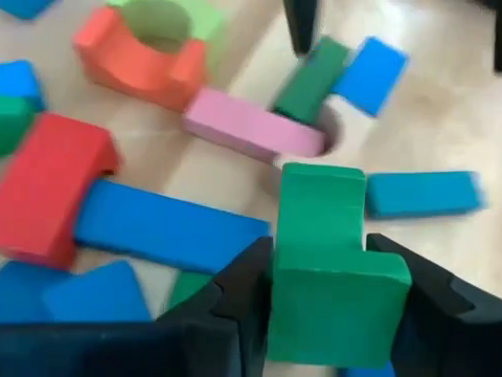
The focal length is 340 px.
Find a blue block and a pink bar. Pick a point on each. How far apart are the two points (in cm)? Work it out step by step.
Blue block: pixel (173, 231), depth ≈ 15.3 cm
Pink bar: pixel (224, 119), depth ≈ 18.3 cm
Gap in the image plane ≈ 5.9 cm
Depth gap = 18.3 − 15.3 = 3.0 cm
Straight-line distance = √(gap in the image plane² + depth gap²) = √(5.9² + 3.0²) = 6.6 cm
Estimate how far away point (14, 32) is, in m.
0.19
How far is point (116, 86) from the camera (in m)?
0.19
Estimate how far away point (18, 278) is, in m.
0.14
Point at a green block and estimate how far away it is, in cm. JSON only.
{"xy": [305, 92], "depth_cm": 20.2}
